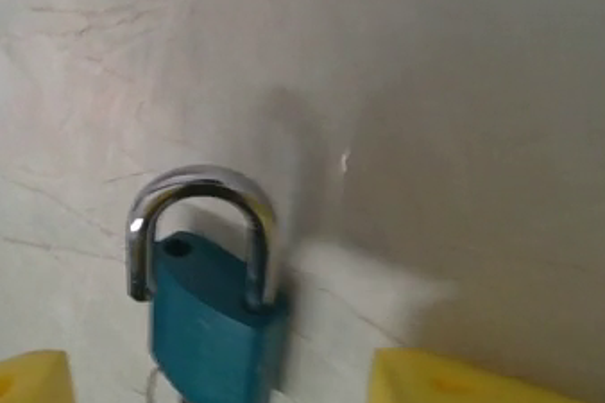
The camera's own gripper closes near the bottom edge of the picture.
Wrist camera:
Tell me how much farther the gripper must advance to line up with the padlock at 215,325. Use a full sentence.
Measured along the approach axis, the fingertips are short of the padlock at 215,325 by 0.6 inches.

